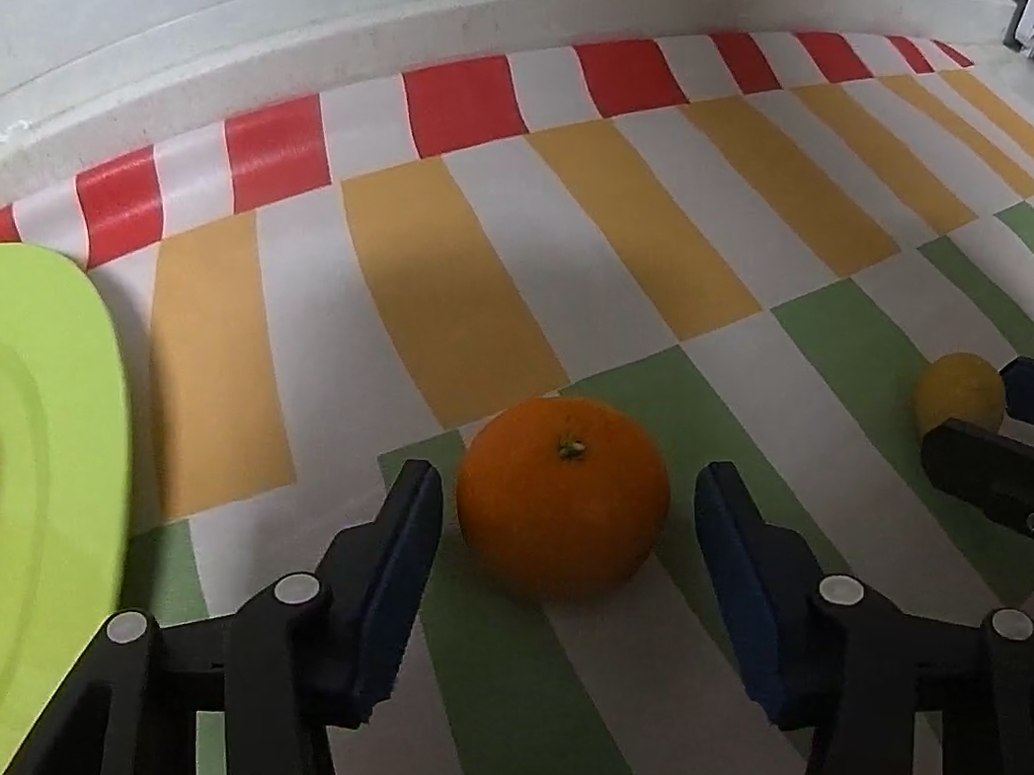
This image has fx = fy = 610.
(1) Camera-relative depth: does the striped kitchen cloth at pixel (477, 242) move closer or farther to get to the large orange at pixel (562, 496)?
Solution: closer
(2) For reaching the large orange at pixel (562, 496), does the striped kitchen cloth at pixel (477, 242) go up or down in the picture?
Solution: down
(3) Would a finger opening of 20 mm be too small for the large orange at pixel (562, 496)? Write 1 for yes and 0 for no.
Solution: 1
